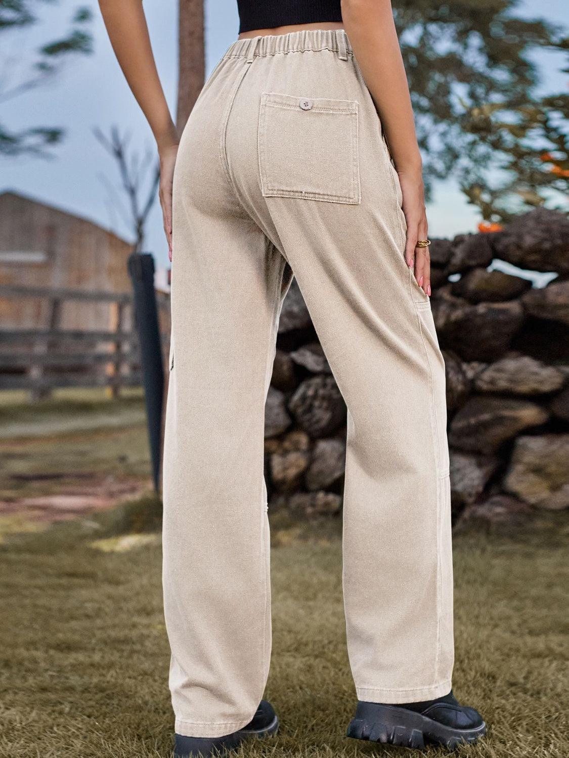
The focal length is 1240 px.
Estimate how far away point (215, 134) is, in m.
1.887
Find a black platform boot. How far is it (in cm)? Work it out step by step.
Location: (418, 722)
Endpoints: (350, 722), (485, 724)
Apparent size = sqrt((485 - 350)**2 + (724 - 722)**2) = 135 px
Actual size ~ 20.8 cm
Distance from the camera = focal length * actual size / apparent size = 1240 * 20.8 / 135 = 191.1 cm
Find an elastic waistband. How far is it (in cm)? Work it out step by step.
Location: (293, 44)
Endpoints: (227, 48), (349, 41)
Apparent size = sqrt((349 - 227)**2 + (48 - 41)**2) = 122 px
Actual size ~ 18.4 cm
Distance from the camera = focal length * actual size / apparent size = 1240 * 18.4 / 122 = 187.0 cm
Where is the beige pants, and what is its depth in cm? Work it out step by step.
Location: (376, 348)
Endpoints: (286, 36), (360, 699)
Apparent size = sqrt((360 - 286)**2 + (699 - 36)**2) = 667 px
Actual size ~ 102.7 cm
Distance from the camera = focal length * actual size / apparent size = 1240 * 102.7 / 667 = 190.9 cm
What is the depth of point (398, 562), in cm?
190.1
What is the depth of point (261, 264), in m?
1.976
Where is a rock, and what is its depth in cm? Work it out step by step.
Location: (492, 422)
Endpoints: (449, 433), (544, 409)
Apparent size = sqrt((544 - 449)**2 + (433 - 409)**2) = 98 px
Actual size ~ 31.0 cm
Distance from the camera = focal length * actual size / apparent size = 1240 * 31.0 / 98 = 392.2 cm
